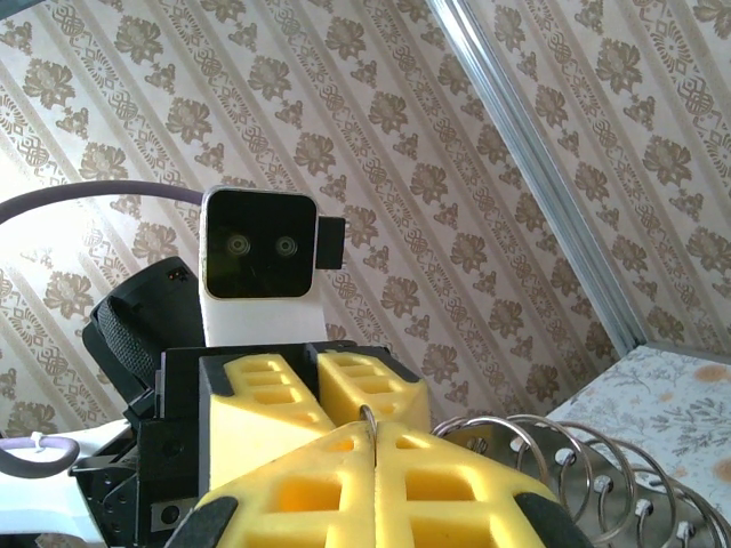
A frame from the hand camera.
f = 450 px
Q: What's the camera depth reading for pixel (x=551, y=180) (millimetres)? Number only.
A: 768
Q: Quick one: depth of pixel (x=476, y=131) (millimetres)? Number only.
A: 769
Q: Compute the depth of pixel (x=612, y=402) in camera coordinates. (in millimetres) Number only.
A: 670
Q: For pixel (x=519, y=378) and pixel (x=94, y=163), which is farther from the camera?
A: pixel (x=519, y=378)
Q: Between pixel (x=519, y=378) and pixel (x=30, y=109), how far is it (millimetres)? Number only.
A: 880
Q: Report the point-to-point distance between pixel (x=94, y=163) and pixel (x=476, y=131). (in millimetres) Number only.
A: 610
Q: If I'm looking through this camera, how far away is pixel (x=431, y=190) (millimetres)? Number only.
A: 756
